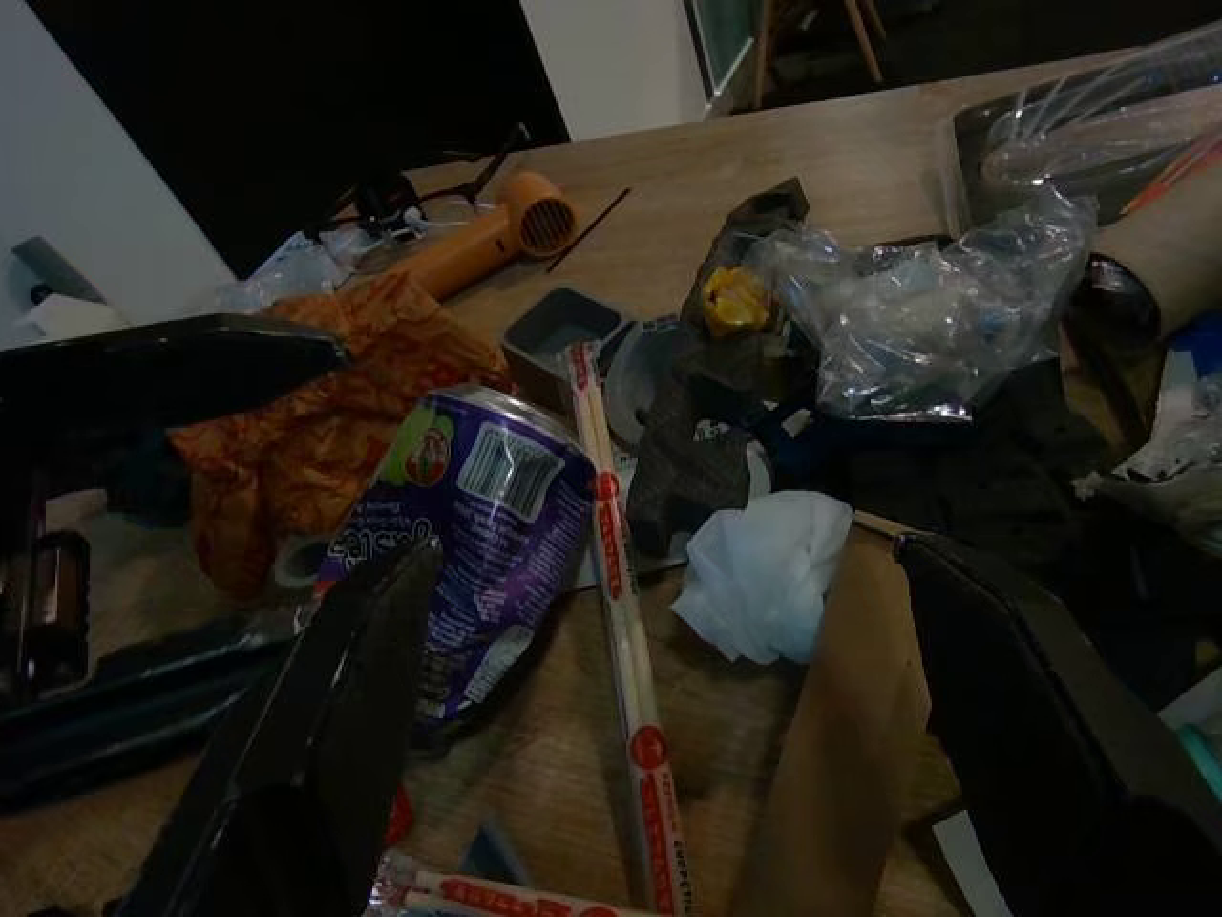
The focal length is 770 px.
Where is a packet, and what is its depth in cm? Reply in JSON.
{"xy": [459, 535], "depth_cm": 21.6}
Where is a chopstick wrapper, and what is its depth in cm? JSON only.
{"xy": [623, 629], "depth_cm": 22.1}
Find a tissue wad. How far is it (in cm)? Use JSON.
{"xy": [762, 575], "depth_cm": 19.0}
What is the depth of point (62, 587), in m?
0.148
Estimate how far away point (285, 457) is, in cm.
29.3
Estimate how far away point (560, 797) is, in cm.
21.4
